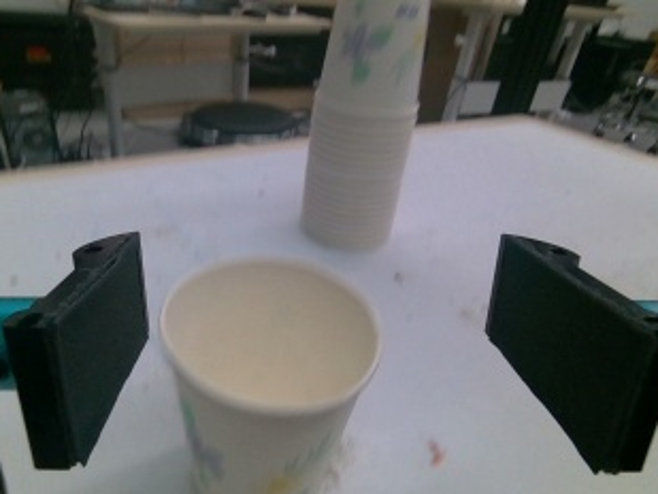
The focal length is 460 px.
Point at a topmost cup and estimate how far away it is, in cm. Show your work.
Position in the image: (377, 35)
Edge pixels: (329, 45), (422, 57)
Size in the image = sqrt((422 - 329)**2 + (57 - 45)**2) = 94 px
Actual size ~ 5.8 cm
Distance = focal length * actual size / size in the image = 460 * 5.8 / 94 = 28.4 cm
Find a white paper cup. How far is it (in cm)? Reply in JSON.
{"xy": [269, 326], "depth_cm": 16.5}
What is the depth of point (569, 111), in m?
3.48
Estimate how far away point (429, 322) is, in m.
0.28
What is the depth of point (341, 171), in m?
0.31
